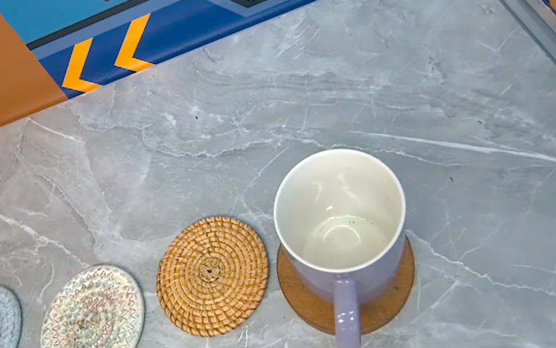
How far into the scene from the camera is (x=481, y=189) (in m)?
0.40

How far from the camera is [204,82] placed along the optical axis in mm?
537

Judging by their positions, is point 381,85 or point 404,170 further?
point 381,85

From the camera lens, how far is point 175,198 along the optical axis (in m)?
0.46

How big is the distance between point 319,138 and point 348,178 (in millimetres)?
126

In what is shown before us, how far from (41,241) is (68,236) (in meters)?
0.03

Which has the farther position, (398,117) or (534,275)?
(398,117)

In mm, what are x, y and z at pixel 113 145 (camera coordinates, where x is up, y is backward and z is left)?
(32, -514, 203)

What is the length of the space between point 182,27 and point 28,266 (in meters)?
0.34

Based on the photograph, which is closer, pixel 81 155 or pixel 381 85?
pixel 381 85

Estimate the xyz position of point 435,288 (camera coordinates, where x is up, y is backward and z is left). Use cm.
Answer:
(-8.3, -36.1, -11.9)

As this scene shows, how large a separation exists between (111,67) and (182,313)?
0.36m

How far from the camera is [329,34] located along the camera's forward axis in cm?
53.1

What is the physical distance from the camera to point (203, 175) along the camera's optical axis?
1.519ft

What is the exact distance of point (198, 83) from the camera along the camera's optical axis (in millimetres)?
537

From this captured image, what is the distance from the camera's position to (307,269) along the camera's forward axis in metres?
0.29

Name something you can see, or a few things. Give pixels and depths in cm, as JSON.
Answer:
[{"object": "lavender mug", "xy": [339, 219], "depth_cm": 37.4}]

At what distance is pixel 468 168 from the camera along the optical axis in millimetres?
408
